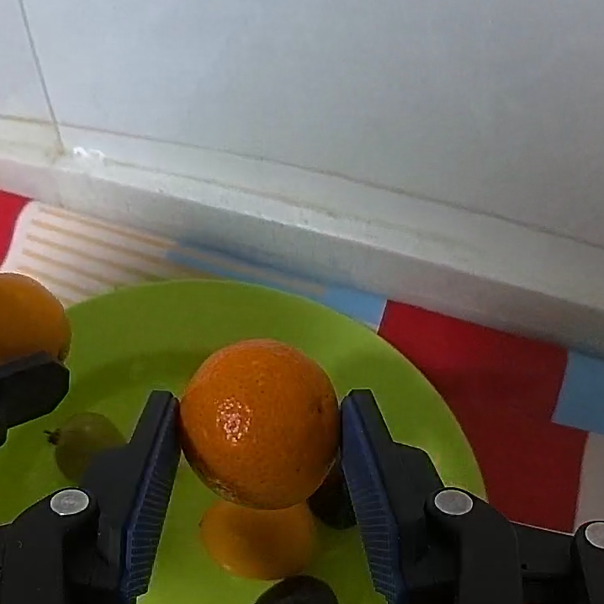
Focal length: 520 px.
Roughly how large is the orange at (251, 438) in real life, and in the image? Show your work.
Real span ≈ 3.7 cm
Opposite edges: (220, 494), (301, 352)
Span in pixels = √((301 − 220)² + (494 − 352)²) = 163 px
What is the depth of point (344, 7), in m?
0.16
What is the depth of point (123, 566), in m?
0.07
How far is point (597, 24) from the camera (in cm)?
12.3
